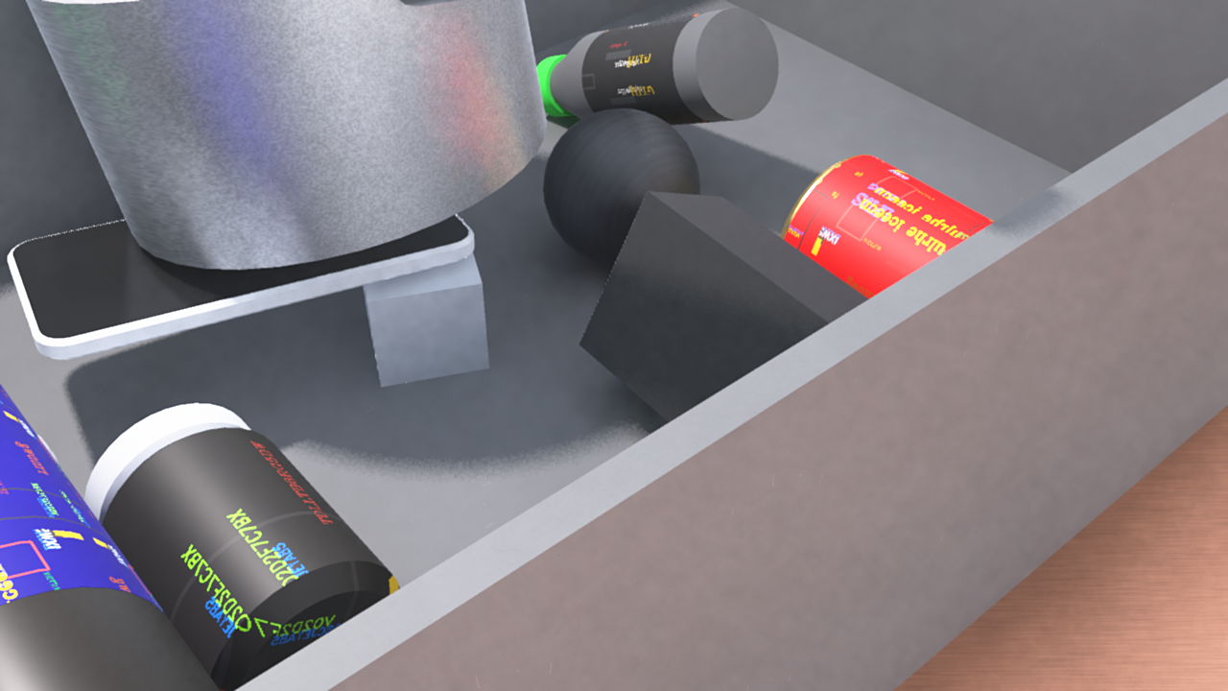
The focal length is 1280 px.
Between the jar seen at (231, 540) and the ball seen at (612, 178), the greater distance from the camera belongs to the ball.
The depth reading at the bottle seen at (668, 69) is 53.8 cm.
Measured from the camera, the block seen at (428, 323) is 48.5 cm away.
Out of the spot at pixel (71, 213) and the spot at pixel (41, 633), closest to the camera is the spot at pixel (41, 633).
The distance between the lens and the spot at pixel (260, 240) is 42.9 cm.
